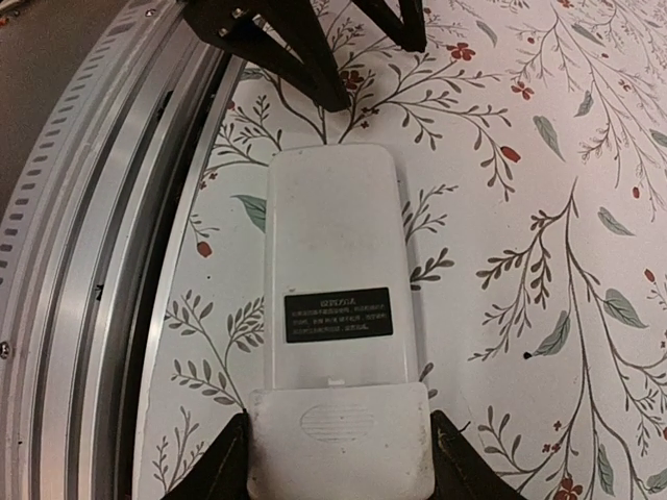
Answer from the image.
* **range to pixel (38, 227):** 16.3 cm
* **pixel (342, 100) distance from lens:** 14.6 cm
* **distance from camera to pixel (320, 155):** 14.6 cm
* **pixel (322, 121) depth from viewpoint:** 17.4 cm
